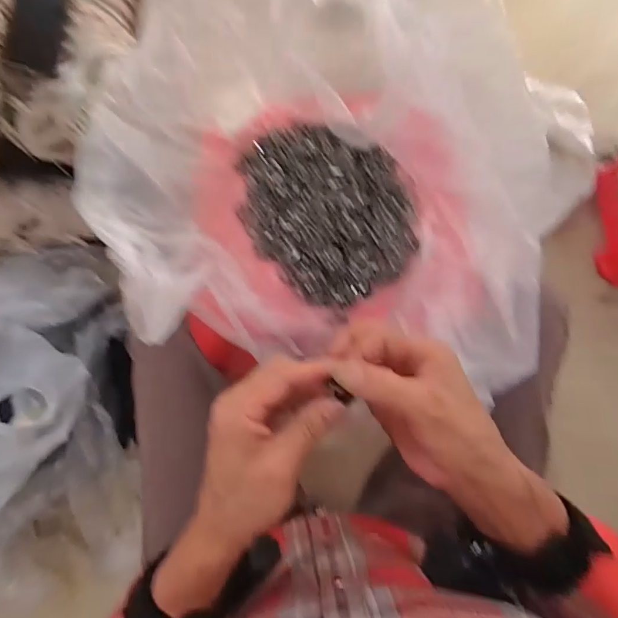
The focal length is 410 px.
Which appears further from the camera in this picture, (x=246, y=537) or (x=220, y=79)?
(x=220, y=79)

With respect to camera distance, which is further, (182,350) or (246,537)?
(182,350)

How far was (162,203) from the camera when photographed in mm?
361

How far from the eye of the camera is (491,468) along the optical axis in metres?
0.25

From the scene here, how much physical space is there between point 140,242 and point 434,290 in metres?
0.25

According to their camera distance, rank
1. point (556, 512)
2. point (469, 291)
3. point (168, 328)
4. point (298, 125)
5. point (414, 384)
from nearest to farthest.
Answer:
point (414, 384)
point (556, 512)
point (168, 328)
point (469, 291)
point (298, 125)

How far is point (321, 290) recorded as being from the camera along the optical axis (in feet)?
1.33

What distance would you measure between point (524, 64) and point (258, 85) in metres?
1.30

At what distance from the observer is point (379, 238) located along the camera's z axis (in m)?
0.41

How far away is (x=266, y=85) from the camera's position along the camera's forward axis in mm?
434

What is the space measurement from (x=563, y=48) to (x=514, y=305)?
1301mm

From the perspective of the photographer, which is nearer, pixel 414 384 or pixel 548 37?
pixel 414 384

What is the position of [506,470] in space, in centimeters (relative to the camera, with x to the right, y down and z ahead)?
(11.1, 8.9, 24.9)

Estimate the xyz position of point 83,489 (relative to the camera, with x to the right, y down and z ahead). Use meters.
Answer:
(-0.370, 0.288, 0.693)

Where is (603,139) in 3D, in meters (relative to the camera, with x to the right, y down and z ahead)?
(0.876, -0.514, 1.219)

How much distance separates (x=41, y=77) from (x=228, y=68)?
1.325ft

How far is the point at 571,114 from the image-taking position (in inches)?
39.77

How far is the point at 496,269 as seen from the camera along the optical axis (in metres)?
0.38

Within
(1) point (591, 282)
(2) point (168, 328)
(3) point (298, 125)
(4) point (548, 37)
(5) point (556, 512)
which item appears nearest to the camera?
(5) point (556, 512)

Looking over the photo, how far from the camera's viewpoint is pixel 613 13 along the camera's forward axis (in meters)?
1.08

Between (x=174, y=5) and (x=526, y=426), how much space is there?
53.4 cm

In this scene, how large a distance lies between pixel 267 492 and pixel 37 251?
74.3 cm

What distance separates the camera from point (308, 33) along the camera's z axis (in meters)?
0.40
